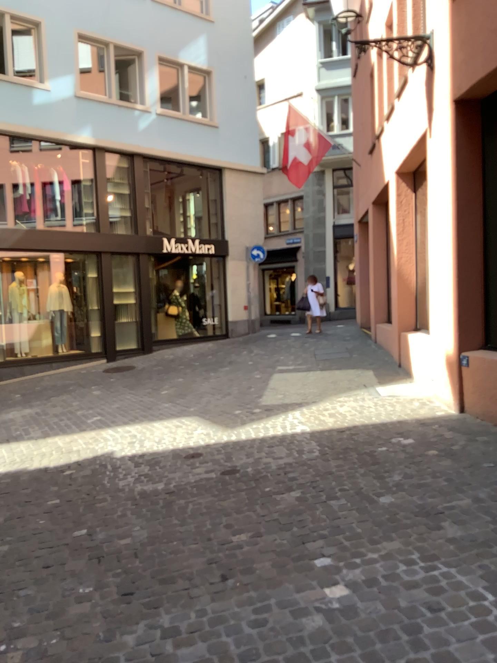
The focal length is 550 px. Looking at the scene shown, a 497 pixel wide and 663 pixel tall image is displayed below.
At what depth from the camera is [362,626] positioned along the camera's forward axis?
7.68 ft

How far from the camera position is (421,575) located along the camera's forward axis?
2.69m

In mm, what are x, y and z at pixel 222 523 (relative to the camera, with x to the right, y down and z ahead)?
(-177, 1272, 3617)

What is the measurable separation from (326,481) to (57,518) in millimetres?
2020

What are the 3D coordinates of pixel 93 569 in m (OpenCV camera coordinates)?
(-0.90, 1.38, 3.16)

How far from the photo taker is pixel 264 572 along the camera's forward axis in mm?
2902

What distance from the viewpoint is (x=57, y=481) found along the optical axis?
4934mm

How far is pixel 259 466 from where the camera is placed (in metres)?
4.69

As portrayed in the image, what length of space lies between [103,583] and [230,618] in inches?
33.9

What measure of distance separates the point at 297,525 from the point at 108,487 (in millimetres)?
1896

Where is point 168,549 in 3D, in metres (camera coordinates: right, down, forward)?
(-0.49, 1.32, 3.32)

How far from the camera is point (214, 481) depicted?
14.6 feet

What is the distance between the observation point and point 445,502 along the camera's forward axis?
11.6 ft

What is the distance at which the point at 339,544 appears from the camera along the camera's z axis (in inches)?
123

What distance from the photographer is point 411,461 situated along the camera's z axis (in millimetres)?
4395
